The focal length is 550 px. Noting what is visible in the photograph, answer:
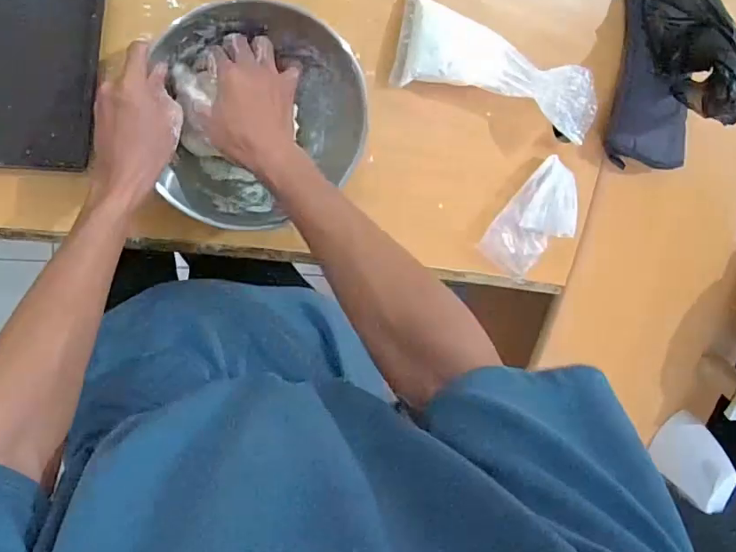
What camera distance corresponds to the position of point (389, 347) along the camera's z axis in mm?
397

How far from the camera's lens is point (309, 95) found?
0.553 meters

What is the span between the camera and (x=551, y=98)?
0.597m

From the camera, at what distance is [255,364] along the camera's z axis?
451 millimetres

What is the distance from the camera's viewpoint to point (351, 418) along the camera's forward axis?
0.343 m

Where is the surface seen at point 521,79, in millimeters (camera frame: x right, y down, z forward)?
(186, -220, 582)

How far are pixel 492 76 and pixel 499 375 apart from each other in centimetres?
37.6

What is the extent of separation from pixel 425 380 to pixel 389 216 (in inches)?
11.95

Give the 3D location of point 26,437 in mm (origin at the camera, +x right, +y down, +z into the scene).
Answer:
(-203, 99, 274)

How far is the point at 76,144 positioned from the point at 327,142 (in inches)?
10.09

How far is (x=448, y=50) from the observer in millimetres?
563

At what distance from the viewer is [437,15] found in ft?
1.803

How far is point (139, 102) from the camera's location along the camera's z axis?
414 mm

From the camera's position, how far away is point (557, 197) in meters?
0.694

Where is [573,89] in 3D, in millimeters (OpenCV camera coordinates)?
(263, -222, 609)
